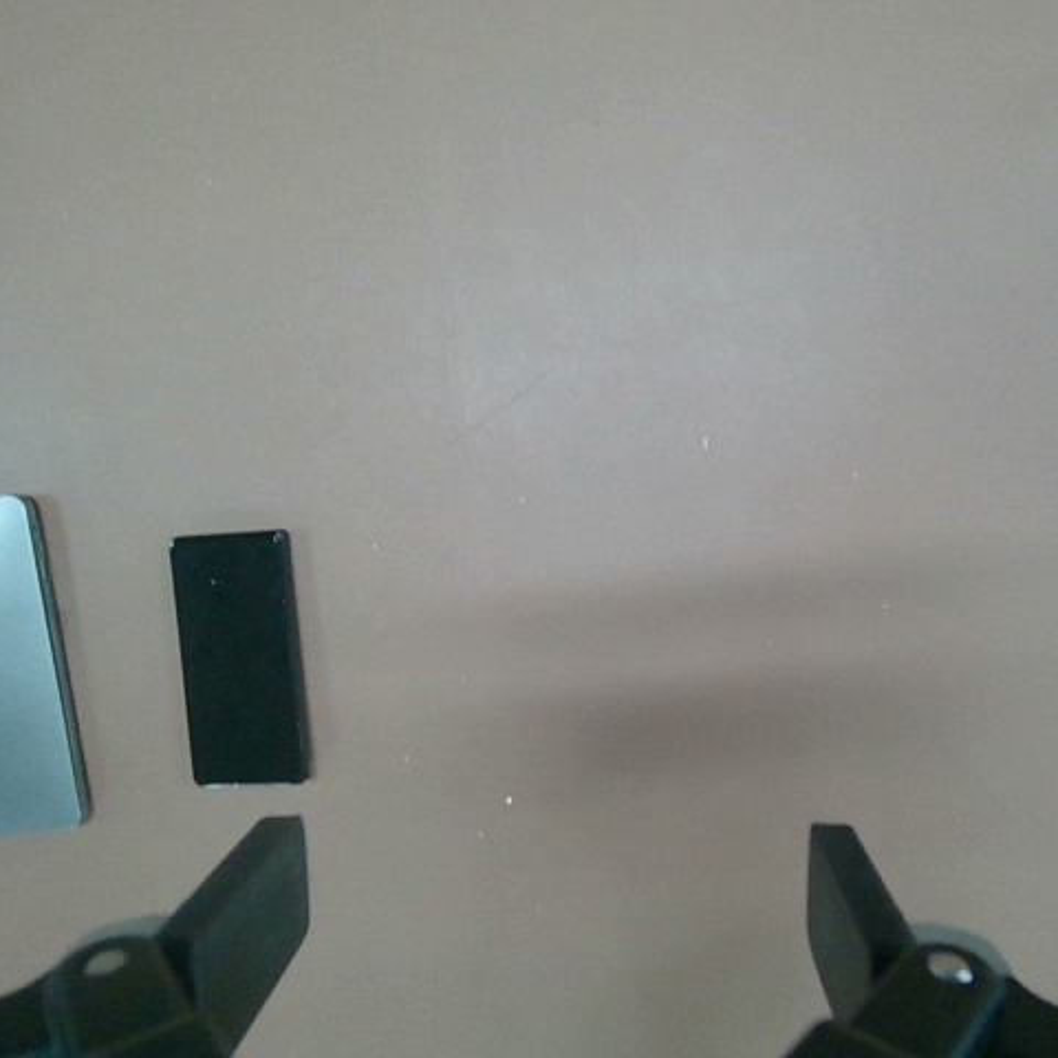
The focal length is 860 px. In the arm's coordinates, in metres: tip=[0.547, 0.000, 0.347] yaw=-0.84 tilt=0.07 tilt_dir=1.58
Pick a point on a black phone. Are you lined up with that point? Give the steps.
Black phone: at (232, 578)
Where the gripper would land: (628, 589)
Gap right in the picture ≈ -0.238 m
Gap up in the picture ≈ 0.008 m
Picture right, in the arm's axes = (cos(yaw), sin(yaw)) = (cos(-0.84), sin(-0.84)) = (0.667, -0.745)
Picture up, in the arm's axes = (-sin(yaw), cos(yaw)) = (0.745, 0.667)
Move = gap right * picture right + gap up * picture up = -0.238 * (0.667, -0.745) + 0.008 * (0.745, 0.667) = (-0.153, 0.183) m
New position = tip + move = (0.547, 0.000) + (-0.153, 0.183) = (0.394, 0.183) m
Distance to move = sqrt((-0.153)^2 + 0.183^2) = 0.239 m
Lined up (within 0.02 m)? 0.239 >= 0.02, so no
